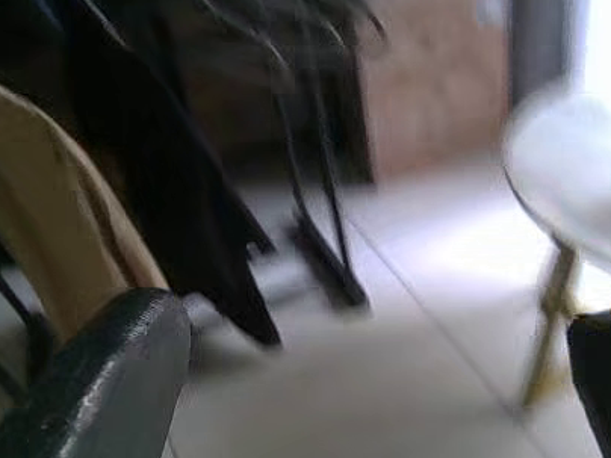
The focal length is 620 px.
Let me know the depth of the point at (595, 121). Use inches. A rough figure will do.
36 in
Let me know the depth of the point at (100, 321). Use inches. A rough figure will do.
3 in
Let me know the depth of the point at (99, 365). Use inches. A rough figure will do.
3 in
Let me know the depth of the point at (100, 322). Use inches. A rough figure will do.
3 in
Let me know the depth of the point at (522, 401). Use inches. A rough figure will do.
40 in
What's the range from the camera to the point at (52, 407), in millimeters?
65 mm
